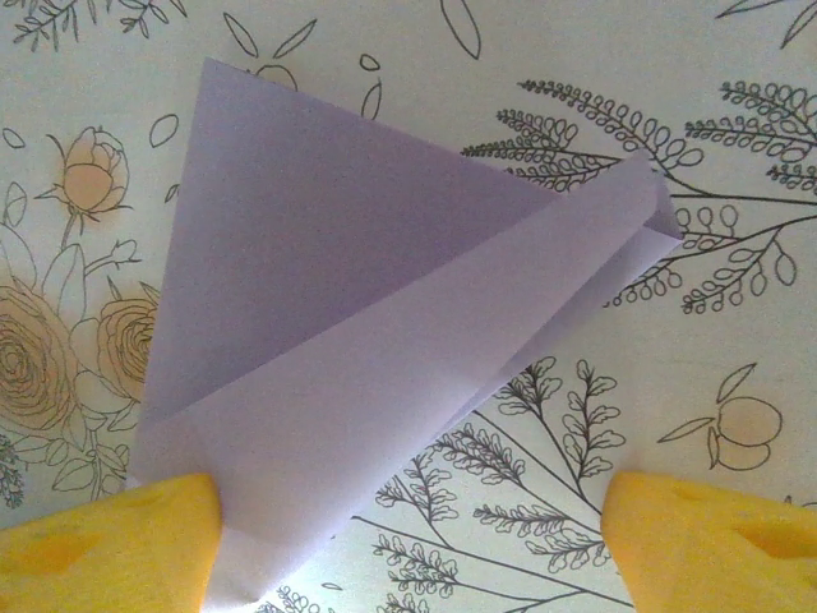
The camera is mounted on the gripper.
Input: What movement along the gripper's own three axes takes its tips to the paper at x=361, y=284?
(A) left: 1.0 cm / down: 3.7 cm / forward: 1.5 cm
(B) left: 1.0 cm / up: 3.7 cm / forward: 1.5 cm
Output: (B)
